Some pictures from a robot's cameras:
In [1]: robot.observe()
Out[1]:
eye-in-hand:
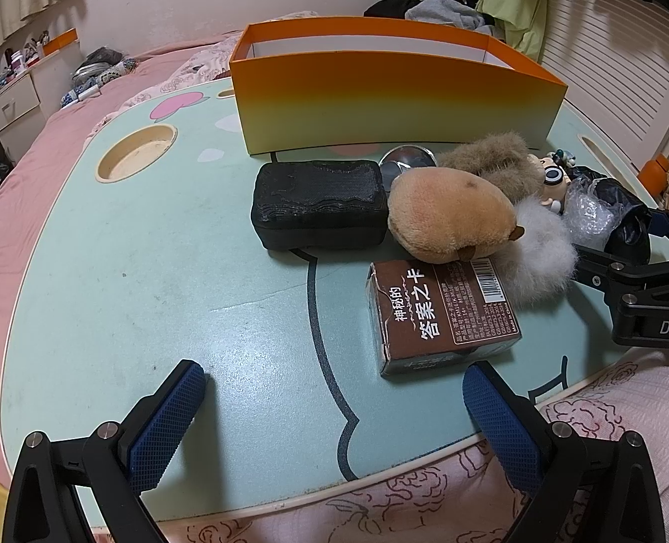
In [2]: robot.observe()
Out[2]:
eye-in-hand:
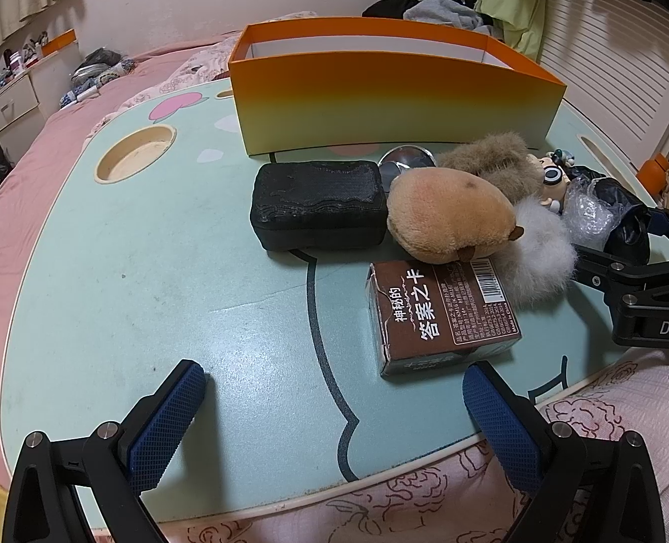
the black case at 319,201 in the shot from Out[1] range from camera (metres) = 0.125
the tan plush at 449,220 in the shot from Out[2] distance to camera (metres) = 0.101
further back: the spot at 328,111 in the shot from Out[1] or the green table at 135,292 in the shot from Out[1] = spot at 328,111 in the shot from Out[1]
